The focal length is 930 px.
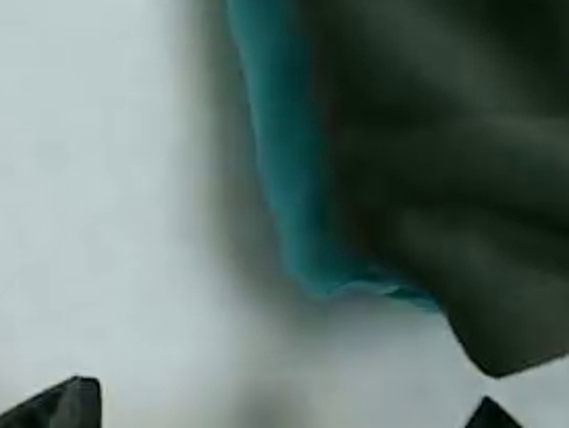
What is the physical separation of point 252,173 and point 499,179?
0.196ft

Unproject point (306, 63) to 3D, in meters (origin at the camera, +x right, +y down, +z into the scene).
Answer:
(0.003, -0.023, 0.150)

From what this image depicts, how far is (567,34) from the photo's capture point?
12.5 centimetres

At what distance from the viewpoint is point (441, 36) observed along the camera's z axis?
0.428ft

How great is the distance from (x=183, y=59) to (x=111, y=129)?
20mm

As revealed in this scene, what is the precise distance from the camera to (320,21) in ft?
0.466

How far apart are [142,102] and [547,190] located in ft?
0.269

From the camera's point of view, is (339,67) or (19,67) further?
(19,67)

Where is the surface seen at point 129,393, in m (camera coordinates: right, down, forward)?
(-0.026, 0.031, 0.157)

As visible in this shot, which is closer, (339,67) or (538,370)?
(339,67)

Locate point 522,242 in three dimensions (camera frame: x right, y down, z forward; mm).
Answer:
(29, 4, 122)

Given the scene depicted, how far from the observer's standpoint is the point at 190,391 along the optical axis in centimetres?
15.8

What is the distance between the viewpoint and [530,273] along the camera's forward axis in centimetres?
12.2

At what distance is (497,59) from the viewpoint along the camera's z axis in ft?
0.417

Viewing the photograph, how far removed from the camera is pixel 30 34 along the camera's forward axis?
0.589 ft

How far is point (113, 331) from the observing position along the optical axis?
16.1 centimetres

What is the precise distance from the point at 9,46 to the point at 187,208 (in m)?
0.049

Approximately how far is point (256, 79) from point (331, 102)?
0.088 feet

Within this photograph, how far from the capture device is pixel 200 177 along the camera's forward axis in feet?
0.561

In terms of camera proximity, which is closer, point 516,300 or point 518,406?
point 516,300
